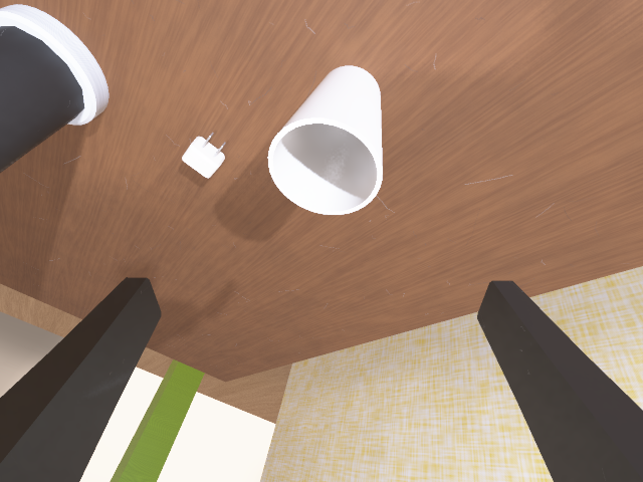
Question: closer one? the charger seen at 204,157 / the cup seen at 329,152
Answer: the cup

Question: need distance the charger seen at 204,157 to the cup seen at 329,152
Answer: 0.125 m

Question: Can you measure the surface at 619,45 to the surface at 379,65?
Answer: 0.139 m

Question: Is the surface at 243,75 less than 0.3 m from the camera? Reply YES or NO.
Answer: YES

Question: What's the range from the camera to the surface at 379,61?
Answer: 0.225 m

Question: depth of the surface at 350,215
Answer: 0.341 m

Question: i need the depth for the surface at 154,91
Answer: 0.281 m

